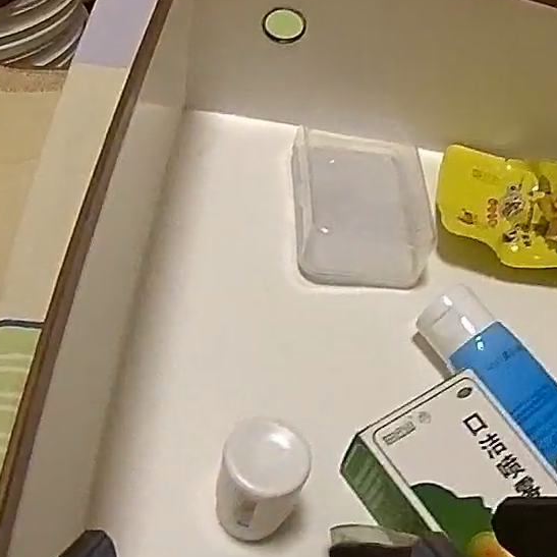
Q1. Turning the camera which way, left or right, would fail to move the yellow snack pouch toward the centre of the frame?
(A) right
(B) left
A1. B

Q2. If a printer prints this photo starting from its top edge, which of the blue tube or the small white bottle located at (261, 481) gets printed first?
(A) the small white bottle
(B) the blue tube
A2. B

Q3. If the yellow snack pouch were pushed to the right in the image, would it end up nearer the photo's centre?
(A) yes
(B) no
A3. B

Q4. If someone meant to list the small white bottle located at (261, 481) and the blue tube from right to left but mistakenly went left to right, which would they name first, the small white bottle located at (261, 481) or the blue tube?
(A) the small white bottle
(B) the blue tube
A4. A

